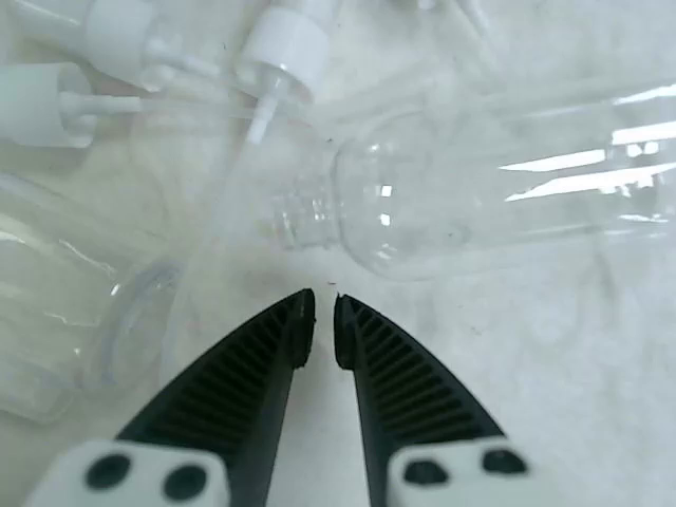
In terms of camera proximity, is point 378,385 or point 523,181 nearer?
point 378,385

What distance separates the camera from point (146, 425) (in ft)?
0.28

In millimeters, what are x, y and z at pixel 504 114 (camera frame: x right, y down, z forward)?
(49, -43, 149)

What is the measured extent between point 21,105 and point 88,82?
20mm

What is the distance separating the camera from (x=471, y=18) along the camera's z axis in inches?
6.04

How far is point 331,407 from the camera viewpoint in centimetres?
14.7

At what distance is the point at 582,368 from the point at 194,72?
0.489 ft

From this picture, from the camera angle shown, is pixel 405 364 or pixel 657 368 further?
pixel 657 368

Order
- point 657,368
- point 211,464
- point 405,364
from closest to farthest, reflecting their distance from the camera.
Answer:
point 211,464
point 405,364
point 657,368

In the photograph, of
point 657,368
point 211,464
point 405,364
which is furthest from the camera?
point 657,368

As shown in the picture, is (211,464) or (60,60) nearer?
(211,464)

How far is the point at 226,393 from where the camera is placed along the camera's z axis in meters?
0.09

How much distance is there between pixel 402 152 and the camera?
0.15 m

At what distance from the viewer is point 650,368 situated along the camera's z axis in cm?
14.2

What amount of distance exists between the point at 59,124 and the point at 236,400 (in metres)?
0.10

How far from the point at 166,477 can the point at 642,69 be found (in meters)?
0.17

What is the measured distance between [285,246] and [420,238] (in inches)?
1.63

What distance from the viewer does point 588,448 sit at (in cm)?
14.0

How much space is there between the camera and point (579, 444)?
14.0 centimetres

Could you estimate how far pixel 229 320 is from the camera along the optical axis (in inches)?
5.75

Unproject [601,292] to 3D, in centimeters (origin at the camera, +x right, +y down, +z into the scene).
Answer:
(7.6, 1.1, 14.3)

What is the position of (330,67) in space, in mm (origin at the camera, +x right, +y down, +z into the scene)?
(-6, -59, 152)
